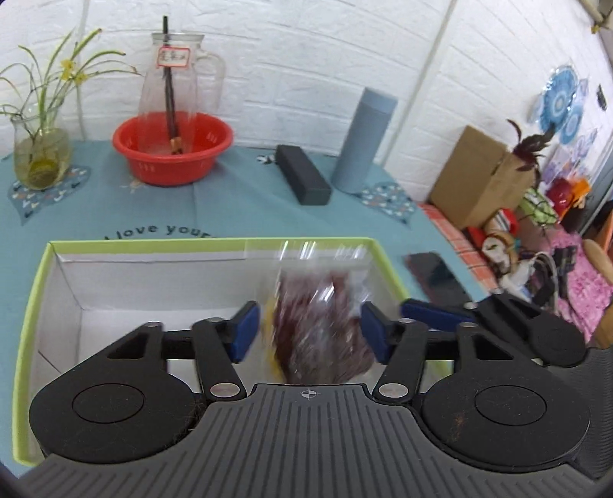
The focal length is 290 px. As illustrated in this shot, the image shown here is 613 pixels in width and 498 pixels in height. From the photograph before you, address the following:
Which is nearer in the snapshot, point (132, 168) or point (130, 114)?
point (132, 168)

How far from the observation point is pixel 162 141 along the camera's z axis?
373 millimetres

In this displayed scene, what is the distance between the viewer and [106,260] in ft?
0.565

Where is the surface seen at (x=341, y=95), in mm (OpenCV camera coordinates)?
(56, -285, 507)

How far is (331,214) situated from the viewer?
431mm

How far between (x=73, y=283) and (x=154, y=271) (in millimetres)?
79

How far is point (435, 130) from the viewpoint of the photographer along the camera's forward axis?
0.632 meters

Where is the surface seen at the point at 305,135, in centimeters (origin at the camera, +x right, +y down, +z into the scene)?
(-1.5, -21.1, 55.0)

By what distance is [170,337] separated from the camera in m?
0.085

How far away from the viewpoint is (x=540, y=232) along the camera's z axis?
651mm

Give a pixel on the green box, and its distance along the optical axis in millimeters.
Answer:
(215, 241), 201 millimeters

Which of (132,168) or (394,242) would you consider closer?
(132,168)

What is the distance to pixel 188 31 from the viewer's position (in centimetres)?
33.3

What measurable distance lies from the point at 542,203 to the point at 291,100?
901 millimetres

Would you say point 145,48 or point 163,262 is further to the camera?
point 145,48

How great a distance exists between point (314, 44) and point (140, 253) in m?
0.446

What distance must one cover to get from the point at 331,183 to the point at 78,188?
16.65 inches

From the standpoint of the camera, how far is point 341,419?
0.051 meters
